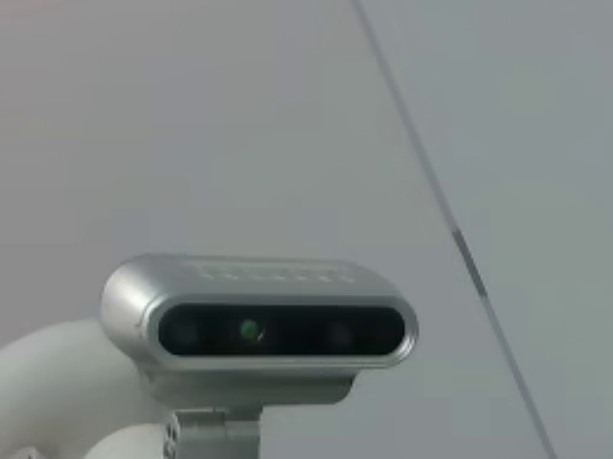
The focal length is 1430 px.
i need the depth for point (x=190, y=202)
It's about 825 mm away.
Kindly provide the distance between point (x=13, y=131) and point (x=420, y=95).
It comes to 225 mm.
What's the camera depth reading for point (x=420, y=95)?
Depth: 830 mm.
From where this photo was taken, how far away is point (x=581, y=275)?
It's roughly 853 mm from the lens.
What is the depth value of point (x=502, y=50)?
830 mm.
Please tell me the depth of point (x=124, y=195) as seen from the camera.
821 mm or so.
